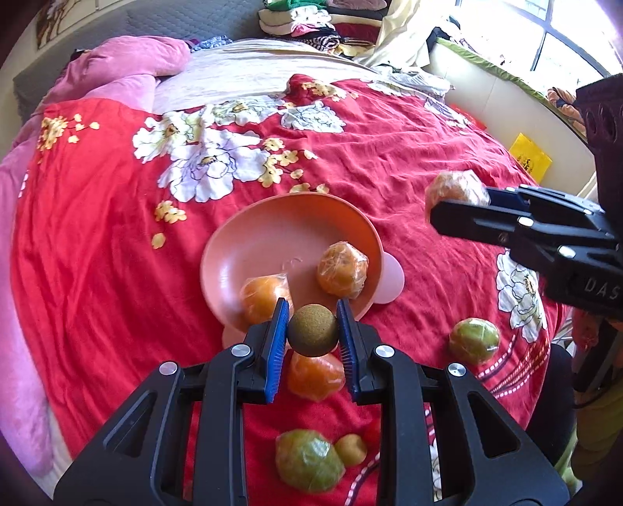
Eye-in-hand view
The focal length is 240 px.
[request] The surface at (x=152, y=141) — depth? Answer in cm. Number only.
[reply] 31.1
[request] distance from camera to the bowl located at (x=249, y=249)? Answer in cm. Number only.
[reply] 20.8
[request] Please report the distance between the lens and the surface at (x=301, y=313). Answer in cm. Number only.
[reply] 10.8
[request] At what distance from the camera does the surface at (x=367, y=204) appear? Answer in cm. Number only.
[reply] 25.1
[request] Depth check: which is nearer the camera, the surface at (x=447, y=175) or the surface at (x=162, y=167)?
[reply] surface at (x=447, y=175)
[request] Say the depth of the surface at (x=136, y=358). Answer in cm. Number only.
[reply] 15.1
[request] please estimate depth for the surface at (x=343, y=213)
Answer in cm. Number only.
[reply] 22.6
